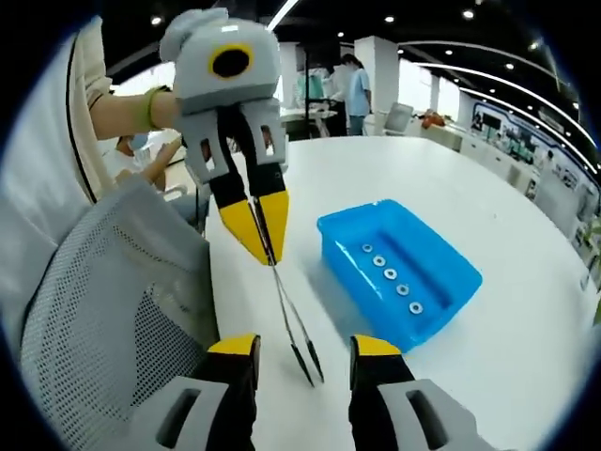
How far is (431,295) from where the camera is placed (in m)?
0.188

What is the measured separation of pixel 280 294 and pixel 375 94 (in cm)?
397.2

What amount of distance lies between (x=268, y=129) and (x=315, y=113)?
2046 millimetres

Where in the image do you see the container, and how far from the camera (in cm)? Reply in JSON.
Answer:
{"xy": [427, 254], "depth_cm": 20.4}

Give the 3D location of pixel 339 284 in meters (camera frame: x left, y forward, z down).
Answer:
(-0.041, 0.216, 0.049)

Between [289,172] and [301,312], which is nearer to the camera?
[301,312]

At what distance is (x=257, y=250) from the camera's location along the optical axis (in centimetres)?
12.8

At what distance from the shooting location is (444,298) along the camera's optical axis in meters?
0.179

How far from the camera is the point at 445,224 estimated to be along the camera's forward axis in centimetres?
29.0

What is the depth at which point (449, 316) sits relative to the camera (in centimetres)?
11.9

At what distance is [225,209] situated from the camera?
0.395 ft

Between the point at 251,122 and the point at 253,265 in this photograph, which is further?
the point at 253,265

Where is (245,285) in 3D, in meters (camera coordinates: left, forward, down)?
(0.067, 0.219, 0.052)

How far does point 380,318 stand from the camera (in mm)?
151

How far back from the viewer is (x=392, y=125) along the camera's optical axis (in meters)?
1.731

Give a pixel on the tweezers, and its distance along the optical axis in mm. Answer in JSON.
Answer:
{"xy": [314, 360], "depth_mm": 149}

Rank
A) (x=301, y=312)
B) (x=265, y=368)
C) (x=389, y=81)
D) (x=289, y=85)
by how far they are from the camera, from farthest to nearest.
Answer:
(x=289, y=85) > (x=389, y=81) > (x=301, y=312) > (x=265, y=368)

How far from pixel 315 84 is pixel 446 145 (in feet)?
6.560

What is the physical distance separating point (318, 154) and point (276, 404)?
1.968ft
